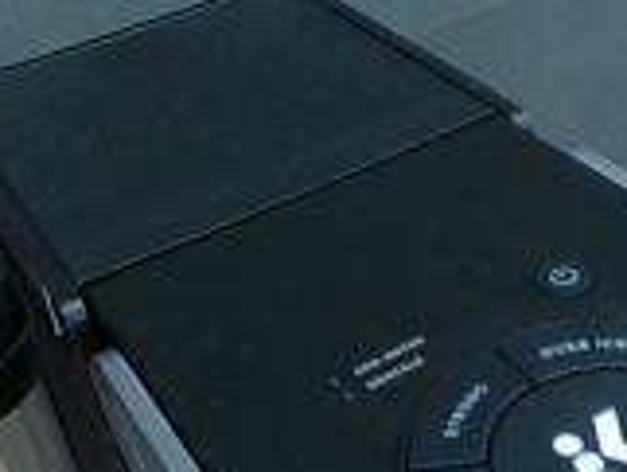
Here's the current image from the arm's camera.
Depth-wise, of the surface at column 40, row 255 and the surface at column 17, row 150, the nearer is the surface at column 40, row 255.
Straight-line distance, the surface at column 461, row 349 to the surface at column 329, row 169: 7.7 centimetres.
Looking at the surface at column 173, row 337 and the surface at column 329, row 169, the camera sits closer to the surface at column 173, row 337.
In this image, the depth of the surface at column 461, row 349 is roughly 21.6 centimetres.
